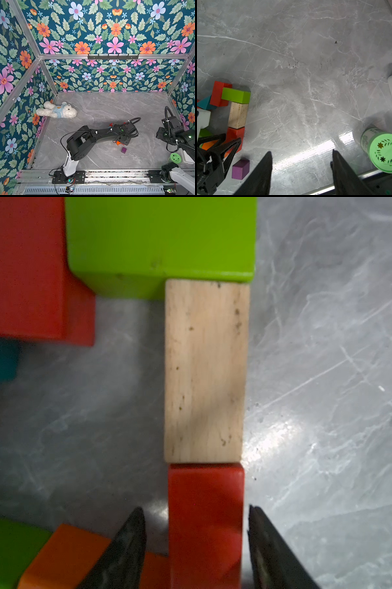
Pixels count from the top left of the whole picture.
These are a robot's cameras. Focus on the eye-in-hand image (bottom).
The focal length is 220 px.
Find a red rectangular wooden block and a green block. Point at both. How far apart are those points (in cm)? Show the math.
Red rectangular wooden block: pixel (205, 519), depth: about 8.2 cm
Green block: pixel (162, 237), depth: about 7.1 cm
Gap in the image plane: about 9.2 cm
Depth gap = 8.2 - 7.1 = 1.1 cm
Total distance = sqrt(gap in the image plane^2 + depth gap^2) = sqrt(9.2^2 + 1.1^2) = 9.3 cm
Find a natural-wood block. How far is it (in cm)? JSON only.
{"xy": [205, 370], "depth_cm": 7.7}
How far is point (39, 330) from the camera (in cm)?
7.2
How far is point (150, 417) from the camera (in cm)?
10.6
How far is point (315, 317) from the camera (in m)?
0.108
